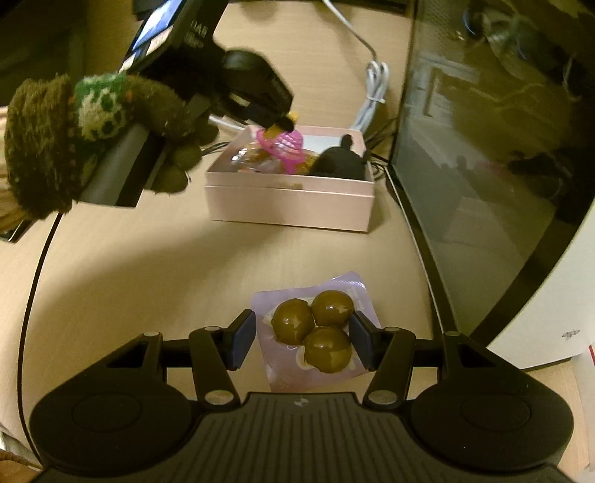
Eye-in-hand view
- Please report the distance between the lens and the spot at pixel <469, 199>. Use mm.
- 208 mm from the camera.
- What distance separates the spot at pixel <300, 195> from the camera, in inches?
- Roughly 12.2 in.
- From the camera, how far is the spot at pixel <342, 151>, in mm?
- It's 330 mm away.
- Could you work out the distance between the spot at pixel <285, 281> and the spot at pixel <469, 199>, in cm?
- Roughly 19.3 cm.
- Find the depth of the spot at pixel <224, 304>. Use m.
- Looks like 0.251 m.
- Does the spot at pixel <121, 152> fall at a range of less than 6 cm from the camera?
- No
